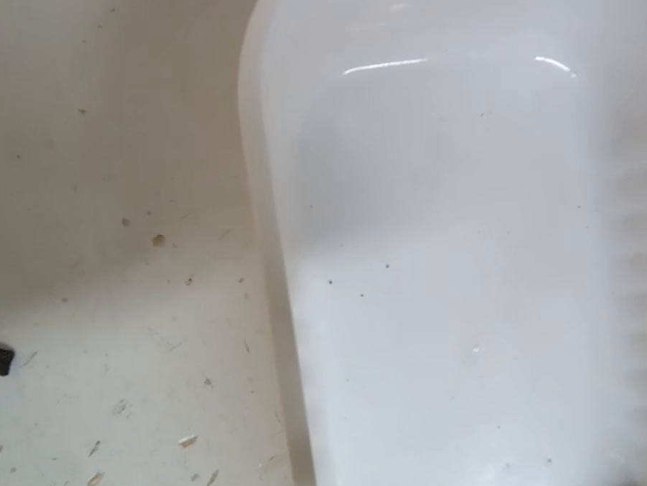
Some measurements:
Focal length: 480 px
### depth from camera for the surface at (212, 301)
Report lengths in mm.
Estimated at 179 mm.

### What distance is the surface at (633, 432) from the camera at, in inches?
It's 7.9 in away.

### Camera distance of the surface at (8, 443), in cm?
16.7 cm from the camera.

